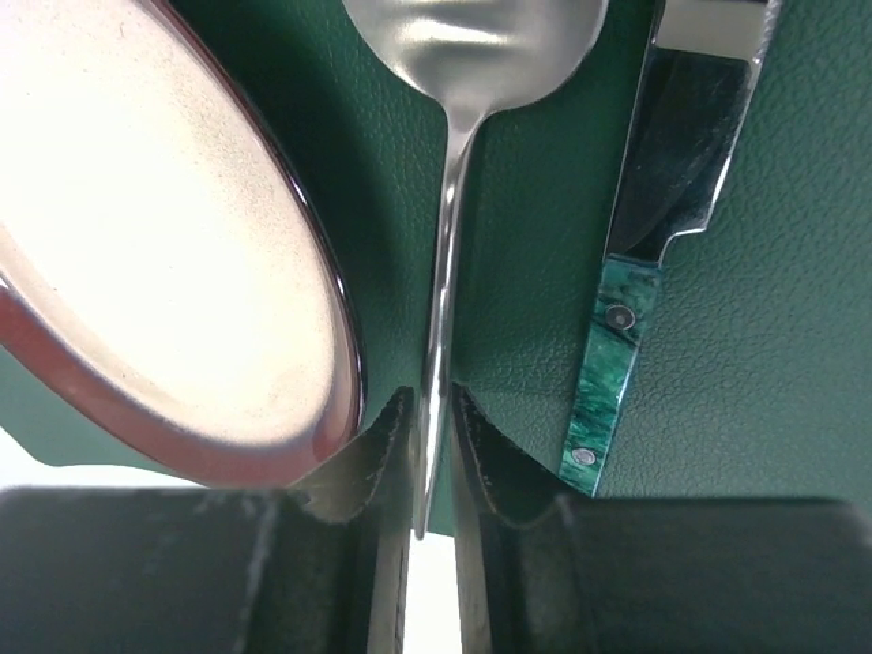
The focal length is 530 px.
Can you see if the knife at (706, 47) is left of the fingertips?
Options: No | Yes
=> No
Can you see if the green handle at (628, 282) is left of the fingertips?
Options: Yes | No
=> No
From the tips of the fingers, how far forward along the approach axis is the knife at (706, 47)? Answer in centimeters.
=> 0.8 centimeters
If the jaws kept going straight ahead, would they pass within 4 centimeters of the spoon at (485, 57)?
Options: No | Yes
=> No
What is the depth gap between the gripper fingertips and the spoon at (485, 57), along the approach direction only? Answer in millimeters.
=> 14 millimeters
